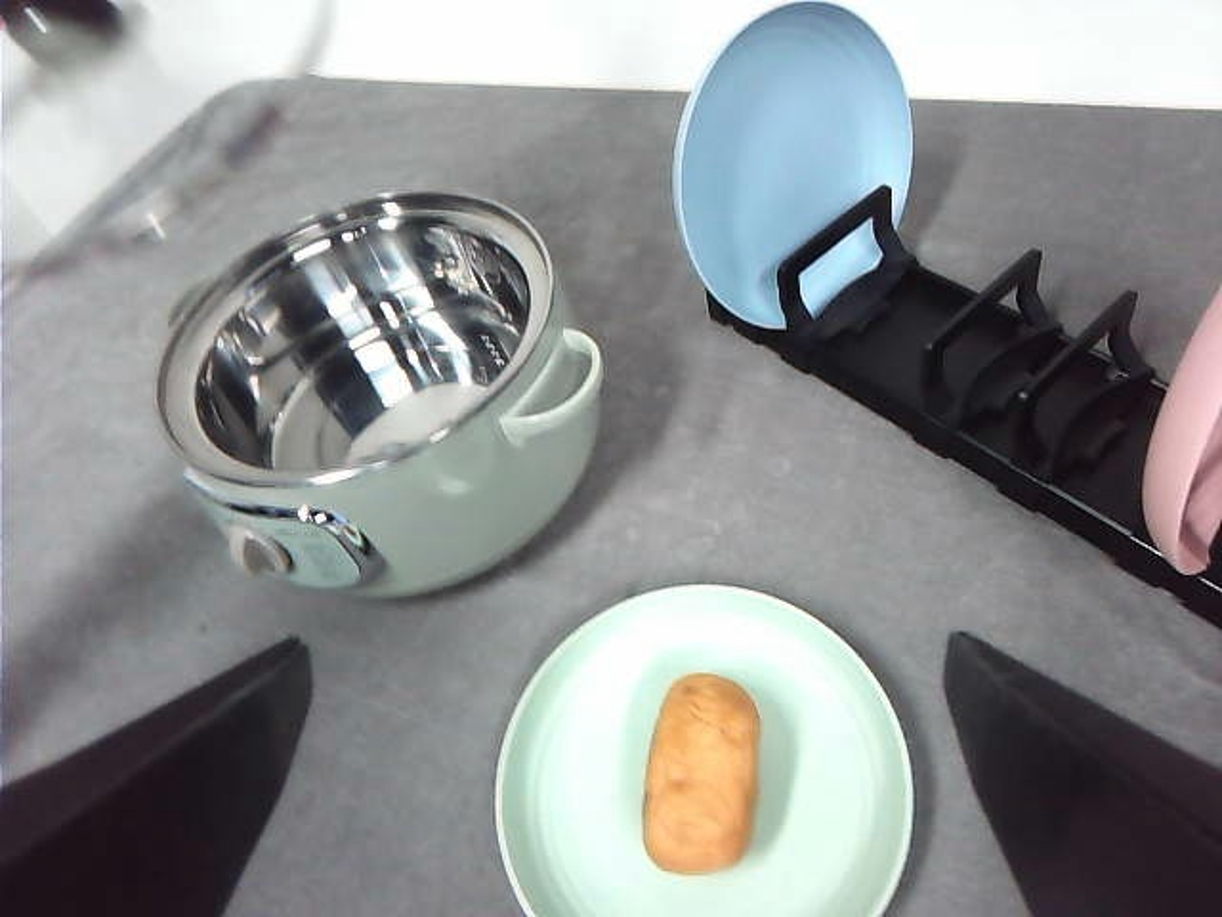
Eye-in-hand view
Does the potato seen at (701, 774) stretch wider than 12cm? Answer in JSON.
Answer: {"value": false}
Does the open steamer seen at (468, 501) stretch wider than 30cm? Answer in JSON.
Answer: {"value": false}
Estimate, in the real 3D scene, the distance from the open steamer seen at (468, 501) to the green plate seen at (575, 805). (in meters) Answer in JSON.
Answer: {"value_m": 0.166}
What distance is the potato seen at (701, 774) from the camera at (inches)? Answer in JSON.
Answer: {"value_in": 15.3}
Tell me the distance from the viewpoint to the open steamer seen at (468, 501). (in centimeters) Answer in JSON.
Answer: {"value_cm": 46.6}
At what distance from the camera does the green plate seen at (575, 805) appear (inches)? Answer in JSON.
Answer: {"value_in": 17.2}
